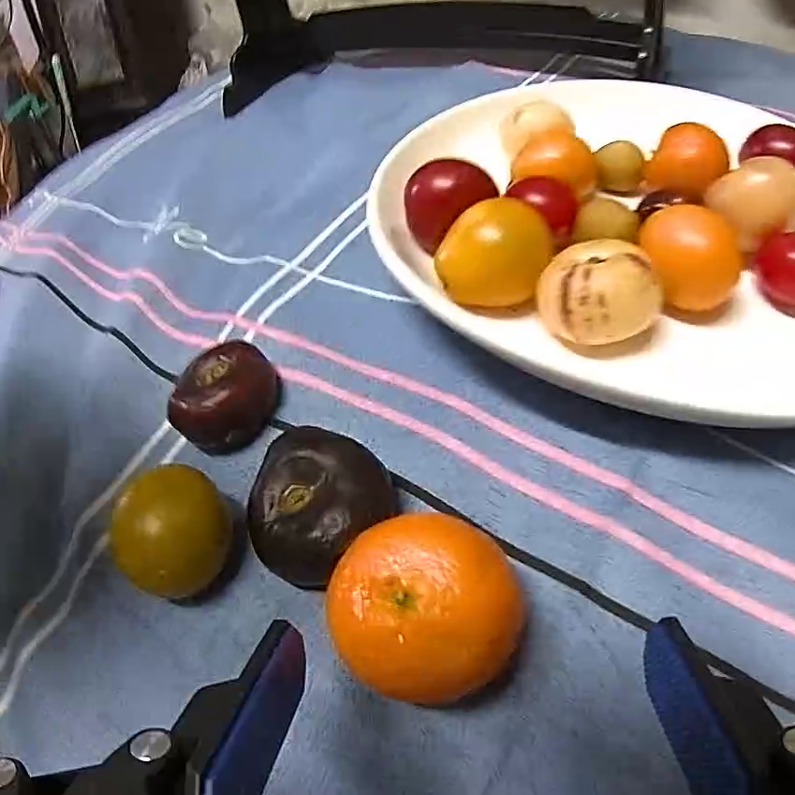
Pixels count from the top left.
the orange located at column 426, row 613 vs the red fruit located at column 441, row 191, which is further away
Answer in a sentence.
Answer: The red fruit is the farther one.
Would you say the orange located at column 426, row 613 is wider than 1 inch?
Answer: yes
